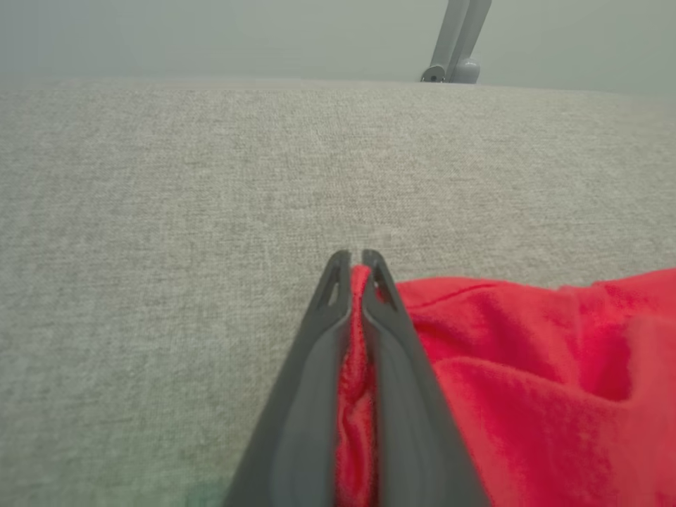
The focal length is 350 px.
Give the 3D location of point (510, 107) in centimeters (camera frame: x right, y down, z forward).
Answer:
(10.0, -8.5, 19.3)

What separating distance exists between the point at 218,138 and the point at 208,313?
8.3 cm

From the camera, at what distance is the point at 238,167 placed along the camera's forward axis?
136 millimetres

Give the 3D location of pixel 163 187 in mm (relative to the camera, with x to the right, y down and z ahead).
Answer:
(-64, -24, 126)

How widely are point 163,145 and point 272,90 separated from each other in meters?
0.066

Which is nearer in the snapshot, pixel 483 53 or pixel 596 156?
pixel 596 156

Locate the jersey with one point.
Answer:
(599, 367)

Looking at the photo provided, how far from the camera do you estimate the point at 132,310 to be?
0.097 metres

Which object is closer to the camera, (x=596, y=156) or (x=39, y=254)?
(x=39, y=254)

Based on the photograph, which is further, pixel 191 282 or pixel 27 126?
pixel 27 126

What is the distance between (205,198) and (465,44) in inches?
19.93

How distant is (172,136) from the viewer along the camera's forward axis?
145 mm

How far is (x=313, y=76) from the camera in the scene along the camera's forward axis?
1.551ft

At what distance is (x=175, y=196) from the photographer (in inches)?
4.88

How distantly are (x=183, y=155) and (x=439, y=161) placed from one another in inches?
4.26

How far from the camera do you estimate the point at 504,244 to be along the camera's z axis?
12.4cm

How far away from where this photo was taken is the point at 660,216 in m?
0.144

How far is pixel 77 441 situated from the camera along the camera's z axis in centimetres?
7.8
